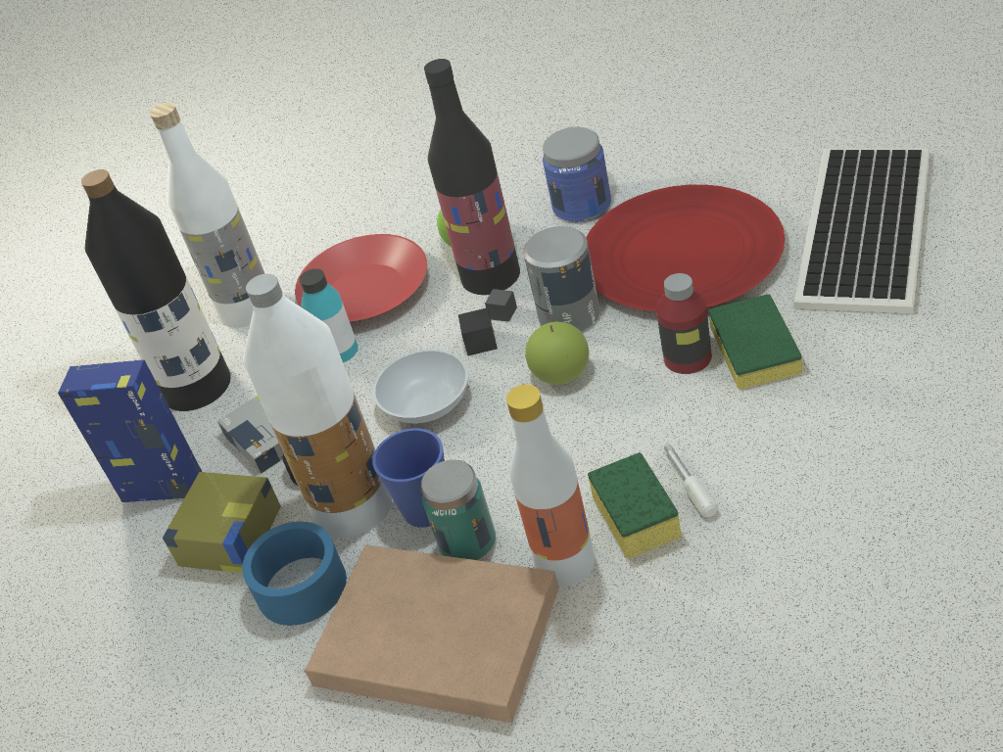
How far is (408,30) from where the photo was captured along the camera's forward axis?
2.162 m

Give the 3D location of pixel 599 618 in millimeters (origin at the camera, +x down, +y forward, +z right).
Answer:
(229, 1237, 93)

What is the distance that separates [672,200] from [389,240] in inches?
14.53

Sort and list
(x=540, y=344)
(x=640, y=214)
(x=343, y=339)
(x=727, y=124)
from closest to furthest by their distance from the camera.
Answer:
(x=540, y=344), (x=343, y=339), (x=640, y=214), (x=727, y=124)

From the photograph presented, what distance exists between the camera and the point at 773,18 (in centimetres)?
196.8

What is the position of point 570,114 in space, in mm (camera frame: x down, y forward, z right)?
(-377, 1883, 99)

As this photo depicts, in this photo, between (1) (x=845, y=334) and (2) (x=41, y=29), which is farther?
(2) (x=41, y=29)

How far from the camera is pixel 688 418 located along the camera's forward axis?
4.601 feet

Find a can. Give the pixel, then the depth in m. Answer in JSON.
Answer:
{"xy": [562, 277], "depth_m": 1.473}

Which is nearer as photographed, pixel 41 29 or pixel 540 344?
pixel 540 344

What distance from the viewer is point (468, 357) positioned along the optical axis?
5.059ft

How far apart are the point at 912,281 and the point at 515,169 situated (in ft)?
1.915

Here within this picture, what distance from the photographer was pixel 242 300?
64.62 inches

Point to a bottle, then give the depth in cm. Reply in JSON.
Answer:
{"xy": [313, 412], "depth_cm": 125.1}

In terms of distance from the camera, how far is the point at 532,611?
4.013 ft

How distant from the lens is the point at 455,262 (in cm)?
162.3

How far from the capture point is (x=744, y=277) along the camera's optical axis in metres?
1.532

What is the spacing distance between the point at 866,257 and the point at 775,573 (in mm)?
454

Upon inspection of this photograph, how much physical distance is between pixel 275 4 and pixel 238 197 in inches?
23.44
